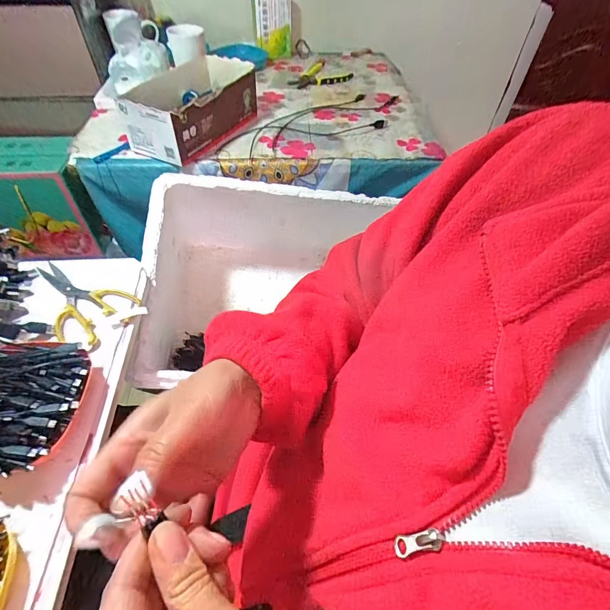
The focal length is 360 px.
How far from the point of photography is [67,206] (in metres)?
0.815

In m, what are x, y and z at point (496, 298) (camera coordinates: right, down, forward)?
(0.105, -0.004, 0.200)

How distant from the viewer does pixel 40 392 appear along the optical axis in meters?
0.351

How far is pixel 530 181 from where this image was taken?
0.213 metres

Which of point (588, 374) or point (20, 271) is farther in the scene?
point (20, 271)

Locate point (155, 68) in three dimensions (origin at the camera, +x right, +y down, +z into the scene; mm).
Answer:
(-309, -491, 756)

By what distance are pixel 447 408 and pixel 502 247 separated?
96mm

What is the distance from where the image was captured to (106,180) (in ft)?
2.203

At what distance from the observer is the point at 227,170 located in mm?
680

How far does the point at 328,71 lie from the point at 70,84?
60.6cm

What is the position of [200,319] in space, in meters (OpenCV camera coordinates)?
(-0.215, 0.031, 0.752)

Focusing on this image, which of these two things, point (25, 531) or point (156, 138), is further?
point (156, 138)

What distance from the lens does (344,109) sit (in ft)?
2.731

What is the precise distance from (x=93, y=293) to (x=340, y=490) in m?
0.405

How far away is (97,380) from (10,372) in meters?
0.079

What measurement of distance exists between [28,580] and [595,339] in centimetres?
44.1

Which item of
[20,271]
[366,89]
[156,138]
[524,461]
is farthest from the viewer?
[366,89]

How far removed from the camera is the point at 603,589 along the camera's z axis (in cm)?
14.2

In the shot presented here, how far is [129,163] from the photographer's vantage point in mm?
653

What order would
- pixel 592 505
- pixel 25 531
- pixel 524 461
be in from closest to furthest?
pixel 592 505 < pixel 524 461 < pixel 25 531

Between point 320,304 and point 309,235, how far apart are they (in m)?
0.408

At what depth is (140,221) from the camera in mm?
750

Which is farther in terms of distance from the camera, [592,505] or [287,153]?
[287,153]
